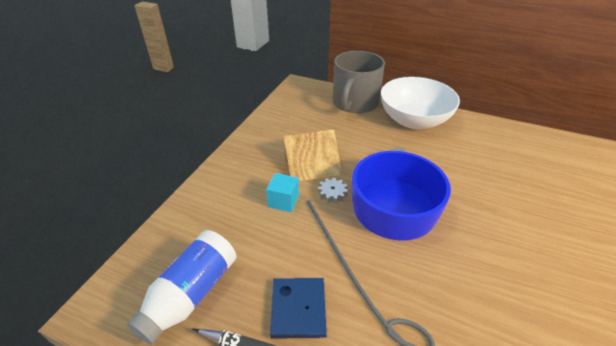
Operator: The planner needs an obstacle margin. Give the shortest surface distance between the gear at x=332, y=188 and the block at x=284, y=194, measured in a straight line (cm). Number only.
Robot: 2.6
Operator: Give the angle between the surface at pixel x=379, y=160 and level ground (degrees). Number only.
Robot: 86
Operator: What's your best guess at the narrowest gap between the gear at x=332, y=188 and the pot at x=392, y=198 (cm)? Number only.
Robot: 0.8
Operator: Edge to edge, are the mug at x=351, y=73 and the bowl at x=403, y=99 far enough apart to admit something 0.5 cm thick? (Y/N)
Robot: Y.
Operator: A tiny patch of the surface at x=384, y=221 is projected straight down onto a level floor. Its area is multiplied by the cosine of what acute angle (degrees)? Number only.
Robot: 86
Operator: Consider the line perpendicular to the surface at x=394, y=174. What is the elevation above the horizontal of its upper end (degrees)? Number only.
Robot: 8
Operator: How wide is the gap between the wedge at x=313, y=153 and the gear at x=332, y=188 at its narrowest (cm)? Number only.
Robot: 1.3
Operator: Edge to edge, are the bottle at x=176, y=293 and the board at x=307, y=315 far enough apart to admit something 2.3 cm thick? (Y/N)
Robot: Y.
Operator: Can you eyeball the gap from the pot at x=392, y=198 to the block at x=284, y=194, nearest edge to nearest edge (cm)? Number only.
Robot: 6.9
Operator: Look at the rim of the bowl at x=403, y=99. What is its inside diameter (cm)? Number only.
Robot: 12.3
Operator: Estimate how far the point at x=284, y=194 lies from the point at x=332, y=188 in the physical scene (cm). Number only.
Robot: 7.7
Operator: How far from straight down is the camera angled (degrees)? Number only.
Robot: 48
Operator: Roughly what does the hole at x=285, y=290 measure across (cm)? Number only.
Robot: 1.2
